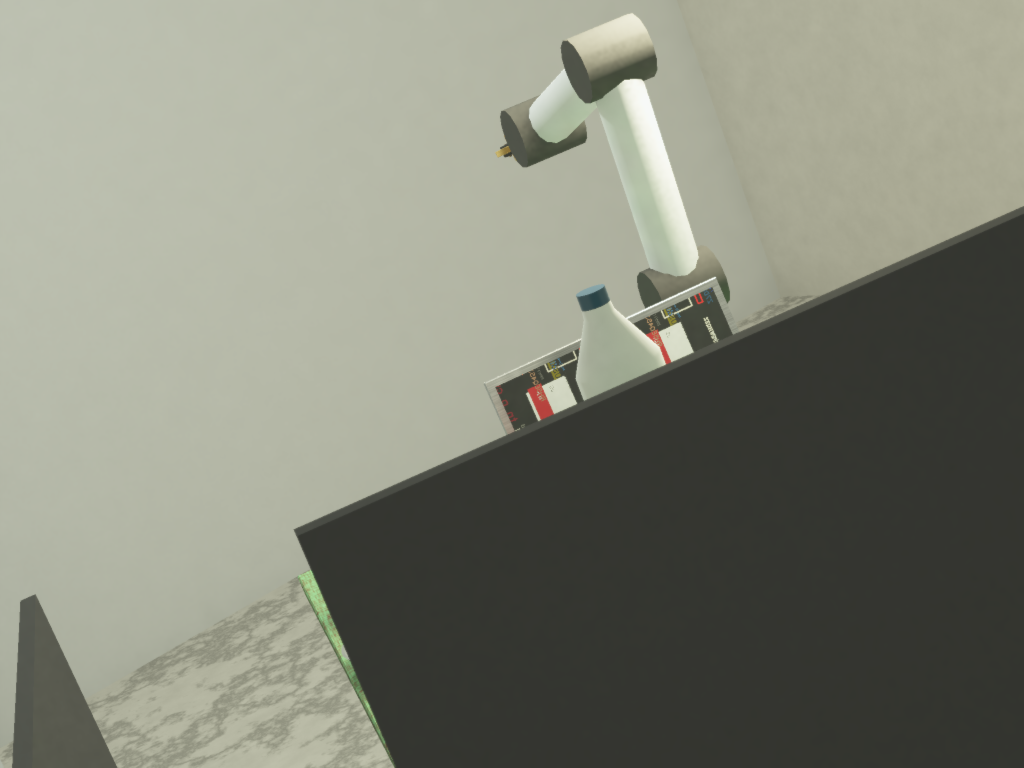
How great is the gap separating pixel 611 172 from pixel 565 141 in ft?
10.216

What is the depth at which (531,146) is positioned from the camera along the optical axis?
2.381m

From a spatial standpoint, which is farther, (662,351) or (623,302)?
(623,302)

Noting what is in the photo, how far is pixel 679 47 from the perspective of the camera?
5624mm

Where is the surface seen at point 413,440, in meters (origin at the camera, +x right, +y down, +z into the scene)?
(-0.274, 0.157, 5.130)

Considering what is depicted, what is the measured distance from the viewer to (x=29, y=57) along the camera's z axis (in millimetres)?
4537

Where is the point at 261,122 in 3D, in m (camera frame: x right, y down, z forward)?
(-0.663, -0.692, 4.875)

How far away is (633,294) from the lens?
217.95 inches

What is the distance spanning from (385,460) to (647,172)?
9.691ft

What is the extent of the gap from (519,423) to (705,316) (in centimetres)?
25.9

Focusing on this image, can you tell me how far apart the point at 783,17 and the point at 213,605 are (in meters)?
2.304

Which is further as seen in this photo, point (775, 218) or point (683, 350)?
point (775, 218)

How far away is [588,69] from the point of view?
2.146 m

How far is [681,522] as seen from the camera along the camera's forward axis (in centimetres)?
133.0

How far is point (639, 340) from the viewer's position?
1786 mm

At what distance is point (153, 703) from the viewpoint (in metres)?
4.404

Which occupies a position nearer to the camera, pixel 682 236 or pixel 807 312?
pixel 807 312

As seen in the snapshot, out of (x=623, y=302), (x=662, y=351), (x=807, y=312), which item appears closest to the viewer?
(x=807, y=312)

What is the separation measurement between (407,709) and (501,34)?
416.3cm

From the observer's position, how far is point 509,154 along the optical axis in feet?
8.581

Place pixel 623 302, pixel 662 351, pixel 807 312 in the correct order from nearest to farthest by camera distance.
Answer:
1. pixel 807 312
2. pixel 662 351
3. pixel 623 302

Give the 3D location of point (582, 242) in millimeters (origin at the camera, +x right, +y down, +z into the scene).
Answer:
(208, -417, 5434)

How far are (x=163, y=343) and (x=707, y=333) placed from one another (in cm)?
280.1
